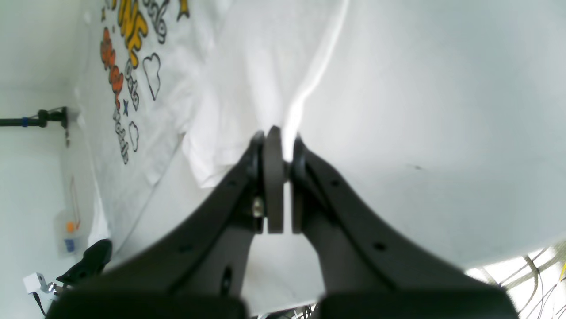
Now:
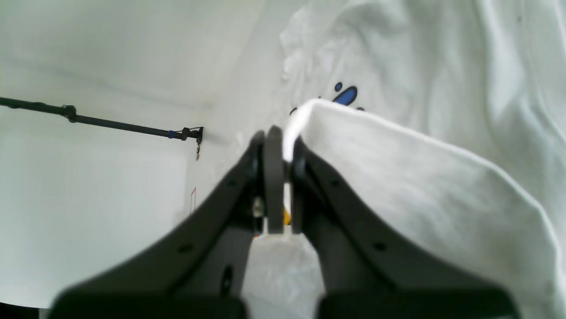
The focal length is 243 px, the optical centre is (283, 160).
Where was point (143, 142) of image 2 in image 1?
out of view
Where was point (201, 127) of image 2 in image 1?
[64, 108]
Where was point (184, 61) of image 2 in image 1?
[12, 27]
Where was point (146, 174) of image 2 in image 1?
[3, 181]
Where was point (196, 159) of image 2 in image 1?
[67, 146]
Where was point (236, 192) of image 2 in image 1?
on the gripper
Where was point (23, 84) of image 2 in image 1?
out of view
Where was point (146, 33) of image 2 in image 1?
out of view
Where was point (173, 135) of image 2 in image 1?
[28, 123]
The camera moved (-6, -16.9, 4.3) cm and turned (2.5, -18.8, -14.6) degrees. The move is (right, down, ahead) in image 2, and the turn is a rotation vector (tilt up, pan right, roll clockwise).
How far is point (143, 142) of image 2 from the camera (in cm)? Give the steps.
In image 1: out of view, so can't triangulate
Depth ~ 114.4 cm
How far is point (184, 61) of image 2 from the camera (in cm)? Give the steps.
In image 1: (12, 27)
Lens distortion: too large to triangulate
Depth ~ 94.9 cm
